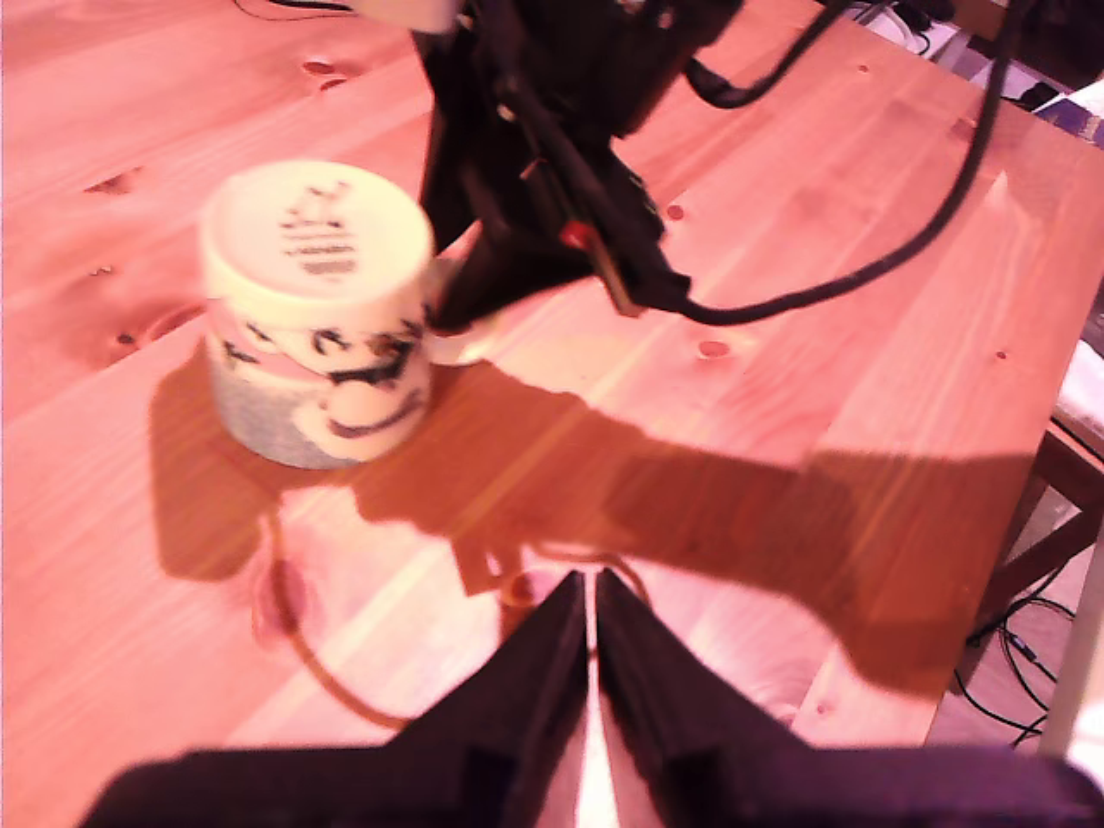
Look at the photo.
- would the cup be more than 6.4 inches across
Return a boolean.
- false
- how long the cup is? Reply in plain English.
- close to 4.3 inches
